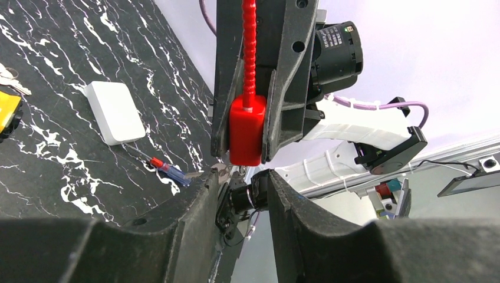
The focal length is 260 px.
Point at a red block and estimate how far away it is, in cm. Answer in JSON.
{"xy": [245, 121], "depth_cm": 12.7}
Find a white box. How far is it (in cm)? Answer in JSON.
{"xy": [108, 95], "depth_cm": 41.6}
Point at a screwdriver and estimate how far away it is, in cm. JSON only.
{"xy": [174, 173], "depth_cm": 50.1}
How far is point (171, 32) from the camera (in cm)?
71.4
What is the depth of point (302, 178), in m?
0.557
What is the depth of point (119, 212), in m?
0.384
